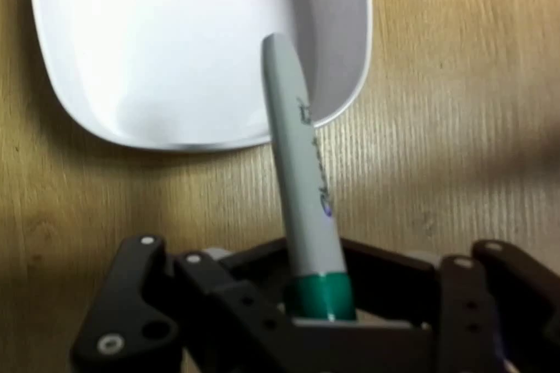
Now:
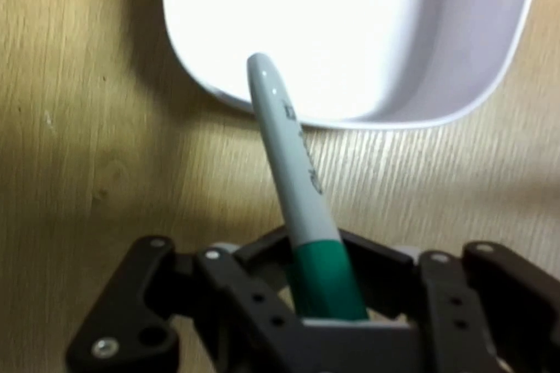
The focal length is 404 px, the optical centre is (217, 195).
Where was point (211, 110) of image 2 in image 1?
[127, 157]
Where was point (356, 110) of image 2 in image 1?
[261, 126]
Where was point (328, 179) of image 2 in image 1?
[252, 195]
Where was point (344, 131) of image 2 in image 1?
[257, 147]
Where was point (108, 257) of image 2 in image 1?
[54, 321]
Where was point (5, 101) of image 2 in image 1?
out of view
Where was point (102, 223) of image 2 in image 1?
[41, 288]
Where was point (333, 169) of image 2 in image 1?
[255, 185]
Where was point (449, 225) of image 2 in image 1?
[375, 212]
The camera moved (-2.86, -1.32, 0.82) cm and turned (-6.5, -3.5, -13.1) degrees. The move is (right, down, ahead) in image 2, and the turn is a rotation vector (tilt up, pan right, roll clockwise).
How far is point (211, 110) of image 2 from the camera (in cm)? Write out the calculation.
In image 1: (127, 157)
Lens distortion: small
Corrected for the turn = (127, 157) rotated by (6.5, 3.5, 13.1) degrees = (167, 94)
Disparity in x = 167 - 211 = -44 px
Pixels from centre = 167 - 217 = -50 px
Depth = (focal length * move right - pixels from centre * move ahead) / disparity = (404 * (-2.86) - (-50) * 0.82) / (-44) = (-1155.44 - (-41)) / (-44) = -1114.44 / (-44) = 25.3 cm
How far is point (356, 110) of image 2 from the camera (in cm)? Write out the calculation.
In image 1: (261, 126)
Lens distortion: small
Corrected for the turn = (261, 126) rotated by (6.5, 3.5, 13.1) degrees = (308, 92)
Disparity in x = 308 - 356 = -48 px
Pixels from centre = 308 - 217 = 91 px
Depth = (focal length * move right - pixels from centre * move ahead) / disparity = (404 * (-2.86) - 91 * 0.82) / (-48) = (-1155.44 - 74.62) / (-48) = -1230.06 / (-48) = 25.6 cm
